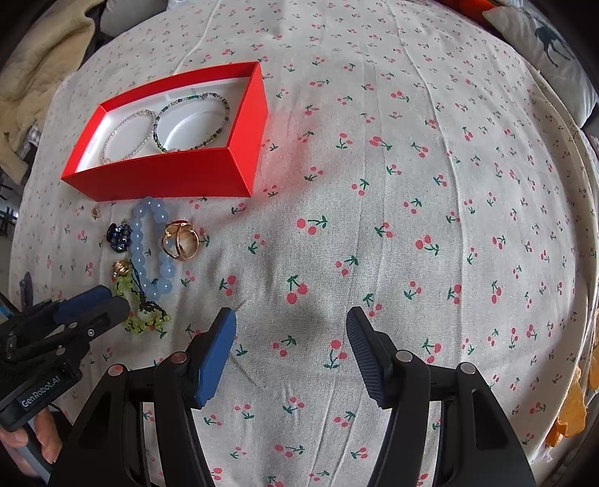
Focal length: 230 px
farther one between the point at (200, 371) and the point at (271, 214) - the point at (271, 214)
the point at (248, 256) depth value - 14.8 cm
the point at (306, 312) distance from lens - 13.5 cm
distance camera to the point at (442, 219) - 14.0 cm
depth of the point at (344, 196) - 14.8 cm
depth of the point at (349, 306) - 13.5 cm
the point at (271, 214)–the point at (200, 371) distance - 10.7 cm
